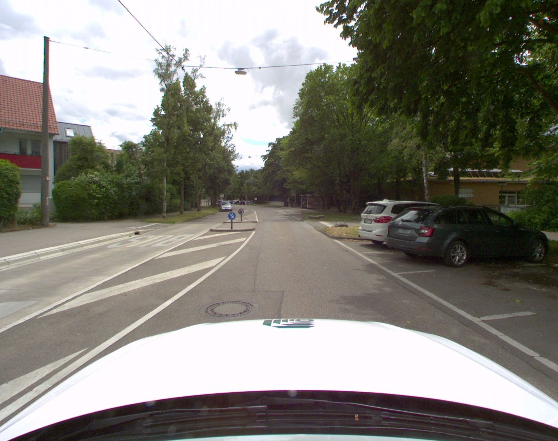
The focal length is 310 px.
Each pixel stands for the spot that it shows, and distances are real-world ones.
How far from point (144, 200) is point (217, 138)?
9694mm

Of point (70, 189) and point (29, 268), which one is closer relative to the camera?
point (29, 268)

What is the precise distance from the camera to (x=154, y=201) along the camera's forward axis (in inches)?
1245

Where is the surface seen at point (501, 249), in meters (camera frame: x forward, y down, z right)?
(7.82, 0.72, 5.59)

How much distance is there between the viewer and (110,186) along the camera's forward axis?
21165 mm

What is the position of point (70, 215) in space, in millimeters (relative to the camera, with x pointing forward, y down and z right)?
(18952, -348, -12478)

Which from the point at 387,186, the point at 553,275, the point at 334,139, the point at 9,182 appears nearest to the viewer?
the point at 553,275

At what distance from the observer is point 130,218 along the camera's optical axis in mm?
24913

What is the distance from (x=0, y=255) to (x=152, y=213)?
23802mm

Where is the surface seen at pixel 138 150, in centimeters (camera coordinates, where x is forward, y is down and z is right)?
(3113, -698, -1409)

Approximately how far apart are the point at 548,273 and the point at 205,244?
9.55 meters

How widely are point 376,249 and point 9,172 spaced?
51.8 ft

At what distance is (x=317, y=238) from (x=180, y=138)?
17407mm

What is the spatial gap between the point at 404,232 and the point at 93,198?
62.7ft

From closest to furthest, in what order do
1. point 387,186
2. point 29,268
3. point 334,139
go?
1. point 29,268
2. point 334,139
3. point 387,186

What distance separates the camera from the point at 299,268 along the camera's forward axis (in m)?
7.20

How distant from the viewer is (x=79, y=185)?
63.8ft

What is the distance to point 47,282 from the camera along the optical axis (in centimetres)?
616

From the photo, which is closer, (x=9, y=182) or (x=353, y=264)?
(x=353, y=264)

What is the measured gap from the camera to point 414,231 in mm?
7400

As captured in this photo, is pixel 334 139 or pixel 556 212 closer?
pixel 556 212

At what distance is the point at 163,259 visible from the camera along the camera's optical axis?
27.8ft

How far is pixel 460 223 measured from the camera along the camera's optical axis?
24.8 ft
